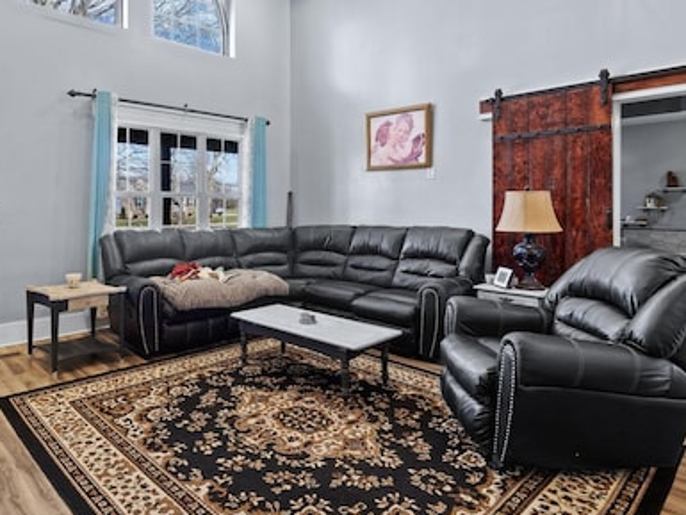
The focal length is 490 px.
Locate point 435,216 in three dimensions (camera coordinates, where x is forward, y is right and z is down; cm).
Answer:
(518, 92, -44)

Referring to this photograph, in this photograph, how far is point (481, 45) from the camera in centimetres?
471

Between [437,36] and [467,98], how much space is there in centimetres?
76

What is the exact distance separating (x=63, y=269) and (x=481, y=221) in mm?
3980

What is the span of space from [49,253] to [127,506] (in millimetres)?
3116

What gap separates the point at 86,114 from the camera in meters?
4.40

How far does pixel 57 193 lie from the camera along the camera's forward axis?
4.28 metres

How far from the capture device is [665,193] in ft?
22.9

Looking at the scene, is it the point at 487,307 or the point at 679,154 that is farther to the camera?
the point at 679,154

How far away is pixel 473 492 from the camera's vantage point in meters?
2.26

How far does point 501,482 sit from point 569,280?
140 cm

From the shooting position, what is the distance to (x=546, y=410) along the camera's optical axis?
7.53ft

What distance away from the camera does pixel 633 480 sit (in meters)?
2.45

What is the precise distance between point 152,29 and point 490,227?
157 inches

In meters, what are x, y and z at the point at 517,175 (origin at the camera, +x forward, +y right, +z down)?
(4.58, 1.53, -0.76)

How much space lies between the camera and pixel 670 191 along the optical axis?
6919mm

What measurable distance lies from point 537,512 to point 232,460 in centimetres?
129

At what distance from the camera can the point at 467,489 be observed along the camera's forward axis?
2.29m

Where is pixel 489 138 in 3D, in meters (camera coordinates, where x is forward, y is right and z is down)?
(4.75, 1.35, -1.14)

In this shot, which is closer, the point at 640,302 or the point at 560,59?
the point at 640,302

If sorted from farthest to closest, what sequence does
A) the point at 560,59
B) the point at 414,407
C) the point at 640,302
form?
the point at 560,59
the point at 414,407
the point at 640,302

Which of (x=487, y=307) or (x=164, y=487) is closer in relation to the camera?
(x=164, y=487)

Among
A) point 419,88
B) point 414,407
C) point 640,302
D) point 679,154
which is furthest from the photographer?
point 679,154
